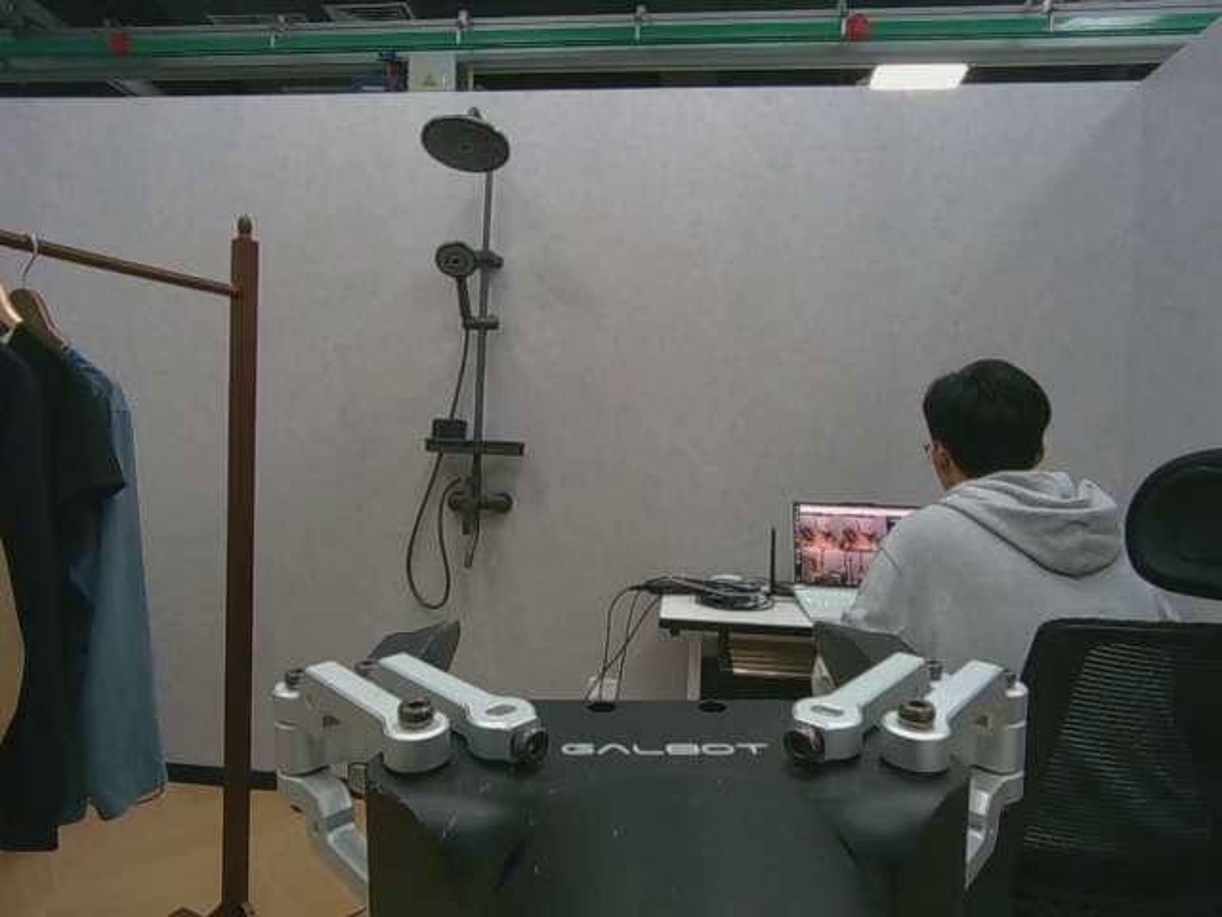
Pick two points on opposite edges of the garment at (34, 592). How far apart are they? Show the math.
Real size ~ 58.8 cm
Edges: (34, 379), (34, 849)
Size in pixels = 849 - 379 = 470 px
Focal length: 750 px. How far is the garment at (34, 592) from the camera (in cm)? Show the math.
Depth = focal length * real size / size in pixels = 750 * 58.8 / 470 = 93.8 cm
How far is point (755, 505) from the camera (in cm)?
218.1
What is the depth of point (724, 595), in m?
1.825
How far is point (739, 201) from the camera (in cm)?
217.2
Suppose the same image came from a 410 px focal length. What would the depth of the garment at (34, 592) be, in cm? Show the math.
Depth = focal length * real size / size in pixels = 410 * 58.8 / 470 = 51.3 cm
